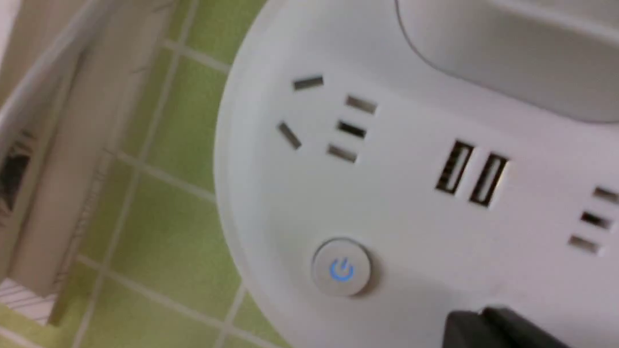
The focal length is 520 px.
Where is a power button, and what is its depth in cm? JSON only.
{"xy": [341, 264], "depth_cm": 13.2}
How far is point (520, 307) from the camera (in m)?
0.129
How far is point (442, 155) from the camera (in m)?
0.125
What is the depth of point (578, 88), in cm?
11.8
